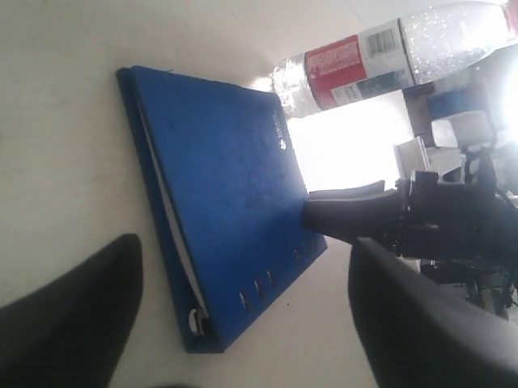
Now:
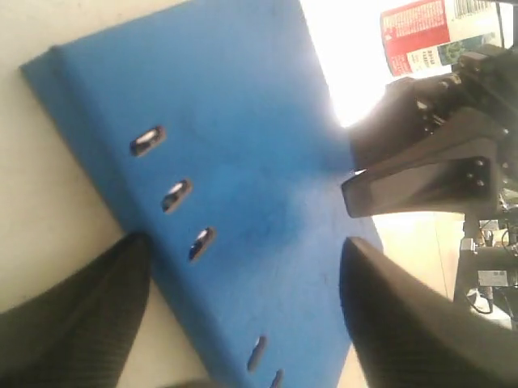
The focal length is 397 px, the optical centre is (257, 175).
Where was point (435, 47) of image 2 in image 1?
[355, 83]
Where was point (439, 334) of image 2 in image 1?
on the gripper
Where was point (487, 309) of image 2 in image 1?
hidden
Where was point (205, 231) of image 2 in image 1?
moved
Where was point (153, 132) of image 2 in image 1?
moved
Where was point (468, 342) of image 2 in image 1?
on the gripper
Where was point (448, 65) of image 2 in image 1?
[369, 99]
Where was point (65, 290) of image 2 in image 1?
on the gripper
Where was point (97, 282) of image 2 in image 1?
on the gripper
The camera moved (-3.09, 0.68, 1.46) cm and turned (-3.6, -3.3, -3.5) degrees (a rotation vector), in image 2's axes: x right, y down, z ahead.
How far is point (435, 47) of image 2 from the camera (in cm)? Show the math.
Match in image 1: (355, 83)
Lens distortion: small
Without the rotation = (355, 83) rotated by (3.6, 3.3, 3.5) degrees = (388, 62)
Shift in x = 388 - 435 = -47 px
Pixels from centre = 388 - 257 = 131 px
Depth = (focal length · move right - pixels from centre · move ahead) / shift = (397 · (-3.09) - 131 · 1.46) / (-47) = (-1226.73 - 191.26) / (-47) = -1417.99 / (-47) = 30.2 cm
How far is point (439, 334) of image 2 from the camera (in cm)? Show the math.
Match in image 1: it moves with the camera, so can't triangulate
Estimated depth ≈ 7.0 cm
